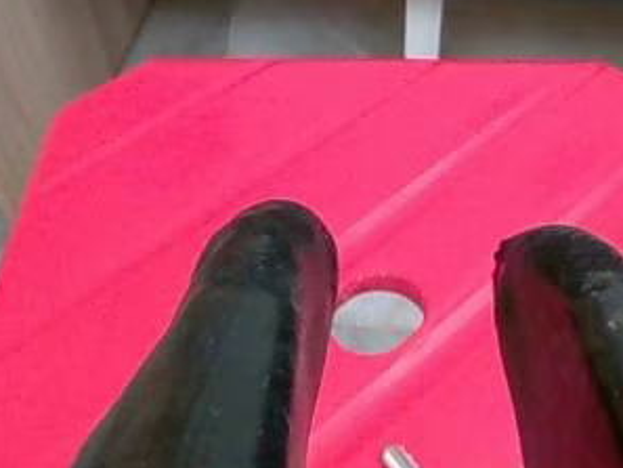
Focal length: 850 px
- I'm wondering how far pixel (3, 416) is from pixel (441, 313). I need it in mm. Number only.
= 136
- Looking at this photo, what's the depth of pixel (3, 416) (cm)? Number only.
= 25.5
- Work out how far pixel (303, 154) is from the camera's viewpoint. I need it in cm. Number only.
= 31.8
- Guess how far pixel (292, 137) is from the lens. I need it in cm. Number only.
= 32.4
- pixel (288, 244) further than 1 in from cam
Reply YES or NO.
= YES
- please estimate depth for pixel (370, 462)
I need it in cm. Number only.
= 23.7
